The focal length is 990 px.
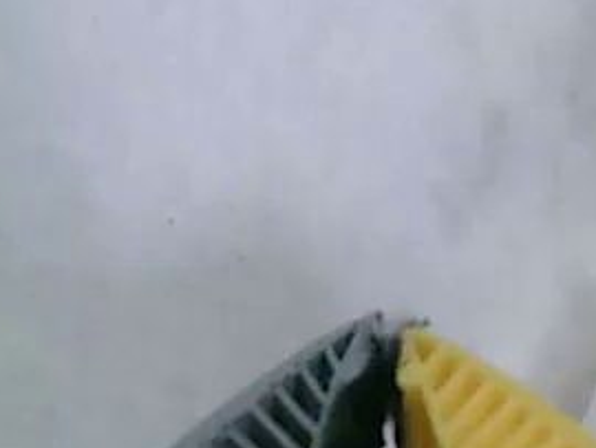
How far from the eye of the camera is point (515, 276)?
16.8cm

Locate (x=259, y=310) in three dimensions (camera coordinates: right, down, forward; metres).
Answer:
(-0.007, 0.015, 0.180)

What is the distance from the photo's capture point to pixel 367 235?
0.181 metres

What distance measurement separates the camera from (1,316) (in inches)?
7.92

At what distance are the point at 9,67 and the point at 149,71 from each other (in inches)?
1.14

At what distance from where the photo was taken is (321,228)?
0.601 feet

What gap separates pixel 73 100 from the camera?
206 millimetres

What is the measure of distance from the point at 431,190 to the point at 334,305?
26 mm

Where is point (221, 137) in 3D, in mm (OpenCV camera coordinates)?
(-14, -16, 195)

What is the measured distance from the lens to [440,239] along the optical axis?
0.570 ft

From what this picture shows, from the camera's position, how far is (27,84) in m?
0.209

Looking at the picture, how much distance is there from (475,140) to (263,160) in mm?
41

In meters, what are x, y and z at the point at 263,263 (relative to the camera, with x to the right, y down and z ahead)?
(-0.006, 0.007, 0.181)

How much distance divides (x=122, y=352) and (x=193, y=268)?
2.0cm

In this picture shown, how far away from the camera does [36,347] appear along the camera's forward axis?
19.6cm

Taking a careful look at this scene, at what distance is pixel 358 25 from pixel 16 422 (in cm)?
9.6

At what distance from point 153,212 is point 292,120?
3.2 cm

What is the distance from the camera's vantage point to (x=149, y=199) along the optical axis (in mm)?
197
